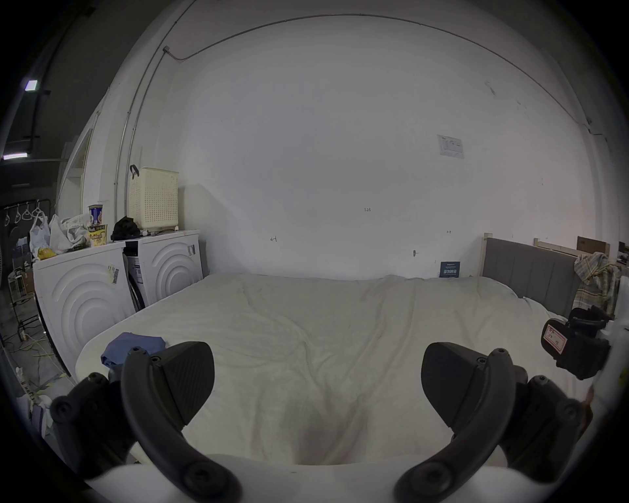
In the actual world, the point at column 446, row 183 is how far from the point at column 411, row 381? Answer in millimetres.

1264 millimetres.

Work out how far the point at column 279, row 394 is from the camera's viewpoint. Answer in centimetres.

34.8 centimetres.

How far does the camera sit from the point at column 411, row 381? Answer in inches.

14.2 inches.

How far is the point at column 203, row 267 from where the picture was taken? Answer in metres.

1.453 metres.

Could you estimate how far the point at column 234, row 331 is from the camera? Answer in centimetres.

58.4 centimetres.

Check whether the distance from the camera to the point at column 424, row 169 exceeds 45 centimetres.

Yep.

